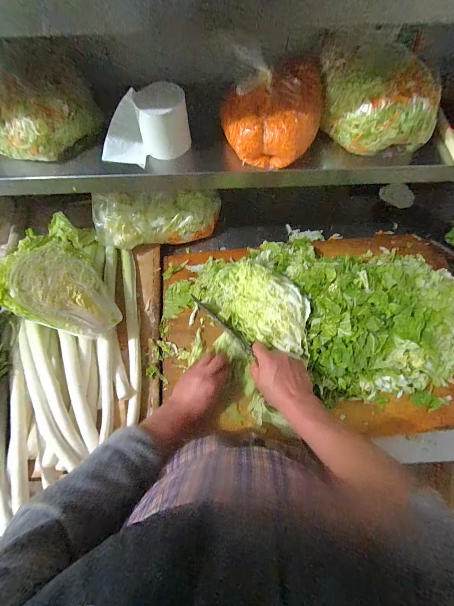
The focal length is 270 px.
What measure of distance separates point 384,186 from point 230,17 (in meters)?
0.58

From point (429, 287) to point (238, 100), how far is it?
55.0 cm

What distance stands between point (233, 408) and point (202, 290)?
0.911 feet

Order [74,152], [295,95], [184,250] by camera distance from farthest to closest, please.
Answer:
[184,250] → [74,152] → [295,95]

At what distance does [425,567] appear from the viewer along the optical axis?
25.5 centimetres

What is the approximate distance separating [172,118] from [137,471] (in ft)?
1.86

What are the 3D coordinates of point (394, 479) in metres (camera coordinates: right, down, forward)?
(0.195, 0.204, 0.314)

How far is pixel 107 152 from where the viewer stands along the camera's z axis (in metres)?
0.53

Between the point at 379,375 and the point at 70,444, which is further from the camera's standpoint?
the point at 379,375

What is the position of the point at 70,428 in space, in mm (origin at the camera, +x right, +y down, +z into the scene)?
(-295, 237, 510)

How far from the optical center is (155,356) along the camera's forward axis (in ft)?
2.01

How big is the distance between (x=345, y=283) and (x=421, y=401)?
29.8 centimetres

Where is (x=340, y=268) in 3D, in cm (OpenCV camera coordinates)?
(24.5, -7.4, 58.5)

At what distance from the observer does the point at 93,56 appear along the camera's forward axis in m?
0.44

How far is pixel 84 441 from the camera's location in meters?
0.51

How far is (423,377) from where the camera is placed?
56.8 cm

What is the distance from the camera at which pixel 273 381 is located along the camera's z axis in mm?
458

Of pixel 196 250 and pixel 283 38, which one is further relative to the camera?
pixel 196 250

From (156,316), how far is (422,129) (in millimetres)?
644

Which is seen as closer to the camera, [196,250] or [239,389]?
[239,389]

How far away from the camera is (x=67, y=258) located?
0.56 metres

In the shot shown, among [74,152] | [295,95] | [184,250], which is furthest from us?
[184,250]

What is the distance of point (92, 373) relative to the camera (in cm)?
56.9
